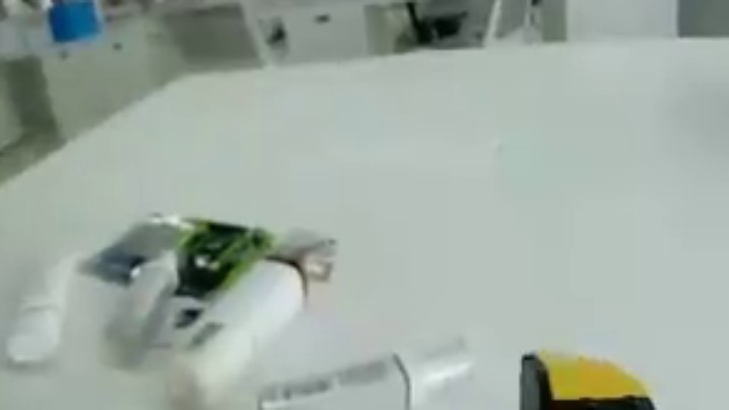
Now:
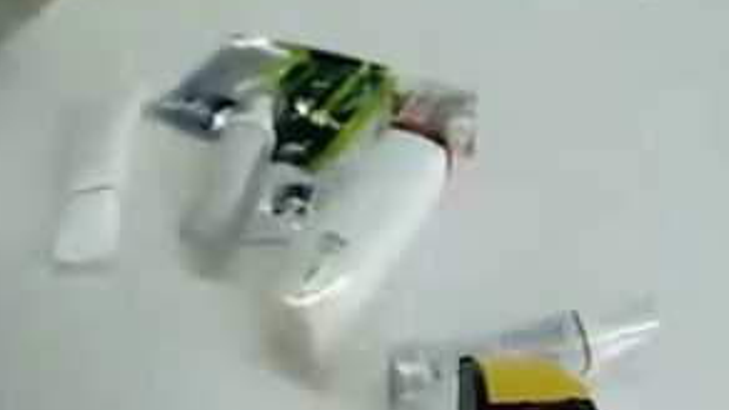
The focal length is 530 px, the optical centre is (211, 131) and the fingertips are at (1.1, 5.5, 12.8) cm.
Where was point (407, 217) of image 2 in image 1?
[271, 313]
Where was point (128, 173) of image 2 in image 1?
[65, 303]
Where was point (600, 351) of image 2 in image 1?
[420, 382]
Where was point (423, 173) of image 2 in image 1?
[282, 286]
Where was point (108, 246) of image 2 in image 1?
[51, 346]
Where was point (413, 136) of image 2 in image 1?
[276, 263]
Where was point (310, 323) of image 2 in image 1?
[199, 375]
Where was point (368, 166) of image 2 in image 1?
[243, 283]
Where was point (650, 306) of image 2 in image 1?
[461, 344]
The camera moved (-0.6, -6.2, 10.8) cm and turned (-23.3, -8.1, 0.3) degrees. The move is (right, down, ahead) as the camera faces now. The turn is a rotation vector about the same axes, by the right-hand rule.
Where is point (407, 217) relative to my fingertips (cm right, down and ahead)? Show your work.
Same point in image 1: (271, 313)
Lens distortion: small
With the camera's turn undone = (271, 313) rotated by (23.3, 8.1, -0.3) degrees = (345, 92)
Parallax in y = 92 - 217 = -125 px
Pixels from centre = 92 - 131 = -39 px
Depth = (focal length * move down - pixels from centre * move ahead) / parallax = (530 * (-6.2) - (-39) * 10.8) / (-125) = (-3286 - (-421.2)) / (-125) = -2864.8 / (-125) = 22.9 cm
Right of the camera ~ 9.0 cm
Down from the camera ~ 4.0 cm
From the fingertips = (right, down, depth) - fingertips = (9.0, 4.0, 22.9) - (1.1, 5.5, 12.8) = (7.9, -1.5, 10.1) cm
Is that point where the fingertips would close? no
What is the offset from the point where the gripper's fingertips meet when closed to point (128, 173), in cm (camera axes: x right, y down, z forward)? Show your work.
Same point in image 1: (65, 303)
Lens distortion: too large to triangulate
Estimated depth ~ 36.7 cm
Right of the camera = (x - centre x) * depth / focal length = (128 - 211) * 36.7 / 530 = -5.7 cm
Down from the camera = (y - centre y) * depth / focal length = (173 - 131) * 36.7 / 530 = 2.9 cm
From the fingertips = (right, down, depth) - fingertips = (-5.7, 2.9, 36.7) - (1.1, 5.5, 12.8) = (-6.8, -2.6, 23.9) cm
Is that point where the fingertips would close? no
